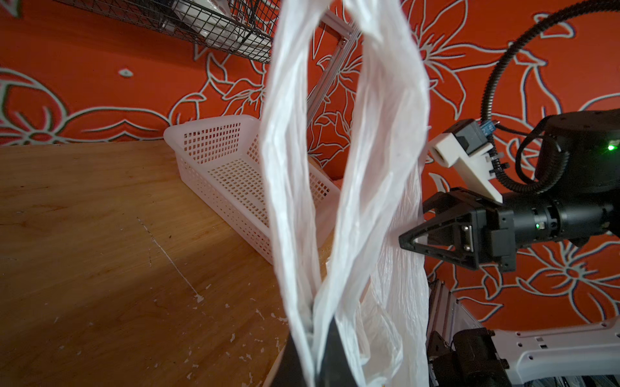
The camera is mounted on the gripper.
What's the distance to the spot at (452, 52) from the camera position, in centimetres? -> Around 58.9 cm
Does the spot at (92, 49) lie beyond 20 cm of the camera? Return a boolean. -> True
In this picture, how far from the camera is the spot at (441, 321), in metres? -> Around 0.584 m
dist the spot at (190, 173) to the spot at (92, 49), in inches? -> Around 9.2 in
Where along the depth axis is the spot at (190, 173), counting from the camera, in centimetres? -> Around 42.2 cm
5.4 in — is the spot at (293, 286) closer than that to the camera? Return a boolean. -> True
